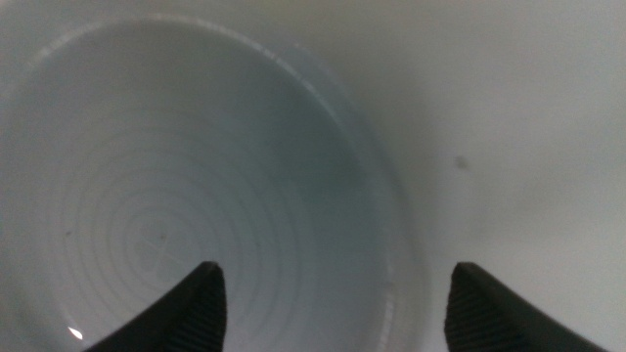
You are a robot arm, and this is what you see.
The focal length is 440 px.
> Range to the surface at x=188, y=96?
Approx. 165 mm
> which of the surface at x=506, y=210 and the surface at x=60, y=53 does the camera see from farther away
The surface at x=60, y=53
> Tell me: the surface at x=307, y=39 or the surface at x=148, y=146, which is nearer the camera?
The surface at x=307, y=39
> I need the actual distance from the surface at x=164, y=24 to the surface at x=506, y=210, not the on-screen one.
Approx. 133 mm
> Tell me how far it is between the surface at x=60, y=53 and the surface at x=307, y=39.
Approx. 99 mm
